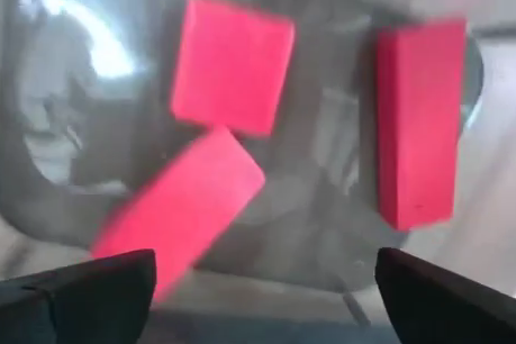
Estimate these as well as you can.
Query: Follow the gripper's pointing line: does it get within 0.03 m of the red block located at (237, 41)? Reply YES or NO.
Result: NO
